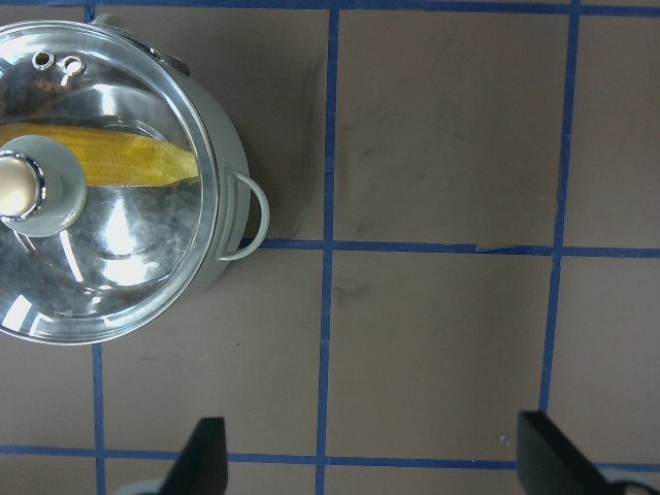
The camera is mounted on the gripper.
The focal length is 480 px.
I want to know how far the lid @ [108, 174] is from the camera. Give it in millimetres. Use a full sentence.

Along the camera's viewing axis, the lid @ [108, 174] is 398 millimetres out.

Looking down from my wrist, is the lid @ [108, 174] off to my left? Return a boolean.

true

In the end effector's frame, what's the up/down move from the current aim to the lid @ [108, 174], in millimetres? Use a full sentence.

The up/down offset of the lid @ [108, 174] from the tool axis, in the tool frame, is 97 millimetres up.

